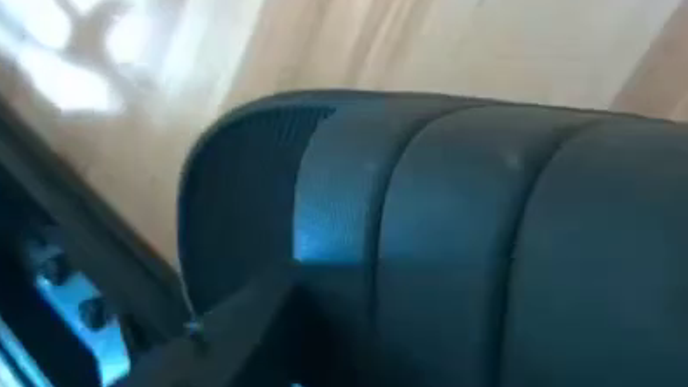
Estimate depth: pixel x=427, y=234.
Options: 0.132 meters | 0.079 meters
0.079 meters
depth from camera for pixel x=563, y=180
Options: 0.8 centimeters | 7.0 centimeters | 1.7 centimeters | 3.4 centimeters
7.0 centimeters
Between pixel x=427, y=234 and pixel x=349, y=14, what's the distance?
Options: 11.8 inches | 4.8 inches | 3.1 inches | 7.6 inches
3.1 inches
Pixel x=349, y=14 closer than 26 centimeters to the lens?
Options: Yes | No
Yes
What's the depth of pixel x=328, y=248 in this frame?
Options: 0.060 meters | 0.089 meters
0.089 meters
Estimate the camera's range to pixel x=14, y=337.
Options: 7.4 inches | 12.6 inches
7.4 inches
